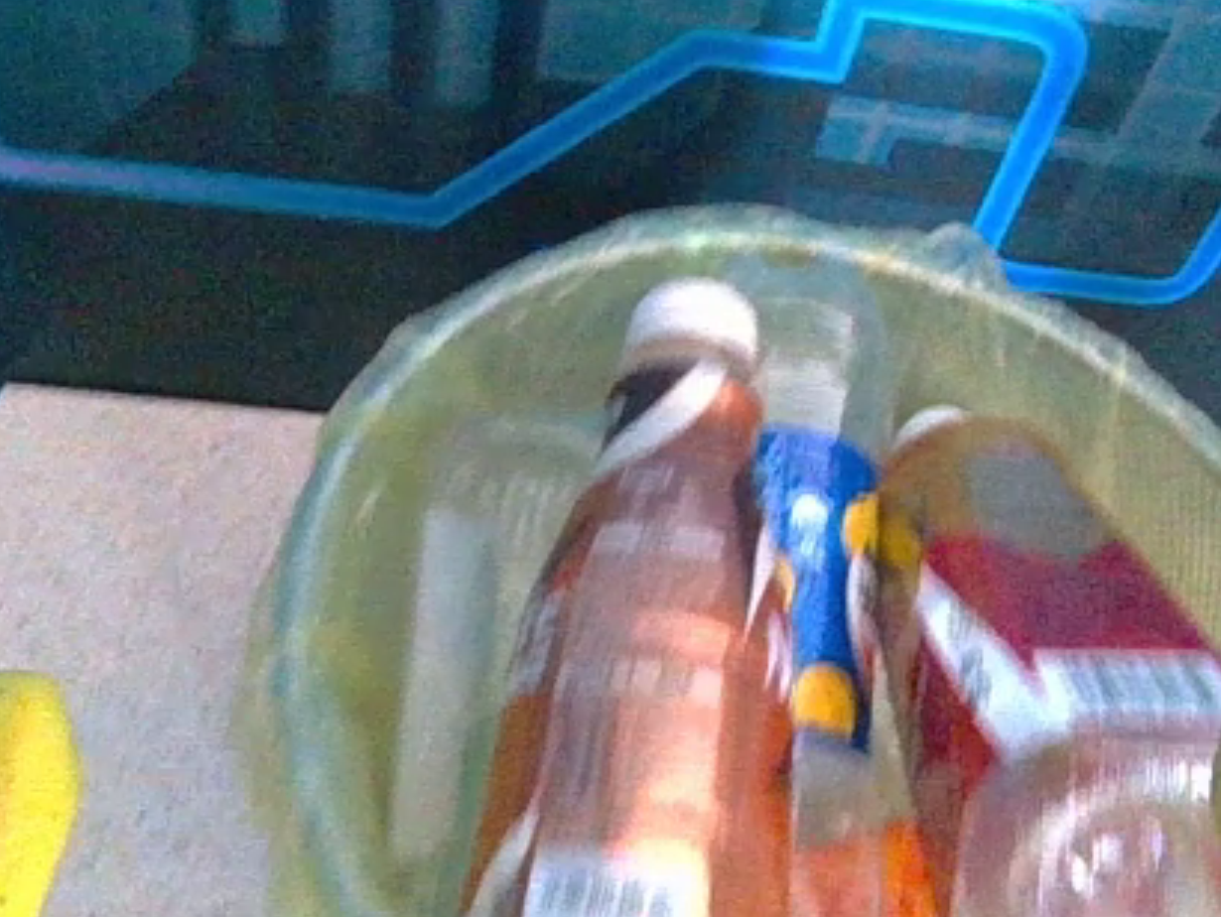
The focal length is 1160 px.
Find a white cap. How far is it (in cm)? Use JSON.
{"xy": [707, 314], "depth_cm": 28.1}
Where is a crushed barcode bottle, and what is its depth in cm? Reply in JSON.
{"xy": [1058, 695], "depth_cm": 21.6}
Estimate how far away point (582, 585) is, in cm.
22.7
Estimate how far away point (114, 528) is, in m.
0.565
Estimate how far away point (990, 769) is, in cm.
21.4
